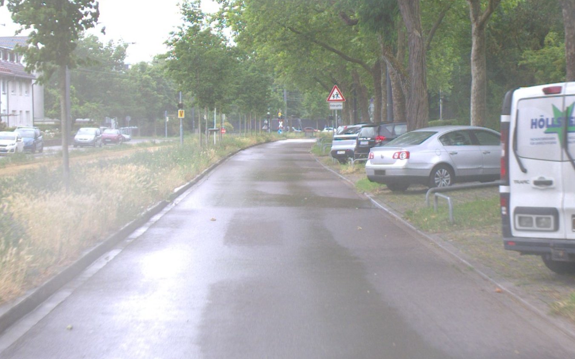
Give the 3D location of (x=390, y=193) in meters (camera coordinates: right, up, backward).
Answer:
(2.33, -0.30, -33.10)

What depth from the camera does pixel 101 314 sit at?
469 inches

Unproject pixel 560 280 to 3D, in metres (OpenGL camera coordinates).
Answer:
(2.71, -0.99, -14.57)

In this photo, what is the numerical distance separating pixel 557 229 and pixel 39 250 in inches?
200

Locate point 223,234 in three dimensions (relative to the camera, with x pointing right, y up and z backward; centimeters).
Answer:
(-89, -76, -2037)

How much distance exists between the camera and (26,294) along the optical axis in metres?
12.1

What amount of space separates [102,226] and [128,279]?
3310 millimetres

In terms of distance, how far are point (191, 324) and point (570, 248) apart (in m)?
4.27

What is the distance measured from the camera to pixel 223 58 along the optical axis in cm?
6467

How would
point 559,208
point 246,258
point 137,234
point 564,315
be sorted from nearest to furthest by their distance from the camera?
1. point 564,315
2. point 559,208
3. point 246,258
4. point 137,234

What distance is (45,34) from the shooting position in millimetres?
21673

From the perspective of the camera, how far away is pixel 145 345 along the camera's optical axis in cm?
1024

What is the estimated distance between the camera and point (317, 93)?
63.8 meters

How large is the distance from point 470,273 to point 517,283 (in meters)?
1.29

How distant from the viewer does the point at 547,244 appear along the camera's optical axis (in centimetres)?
1418

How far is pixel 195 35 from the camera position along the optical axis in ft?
213

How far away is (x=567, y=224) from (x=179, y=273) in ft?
13.1

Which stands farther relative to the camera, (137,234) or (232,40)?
(232,40)

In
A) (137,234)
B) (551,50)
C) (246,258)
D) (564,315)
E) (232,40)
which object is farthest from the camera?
(232,40)

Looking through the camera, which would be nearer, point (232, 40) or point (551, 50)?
point (551, 50)

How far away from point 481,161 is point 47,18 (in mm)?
14686

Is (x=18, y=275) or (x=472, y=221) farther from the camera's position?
(x=472, y=221)

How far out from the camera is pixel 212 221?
2328 centimetres
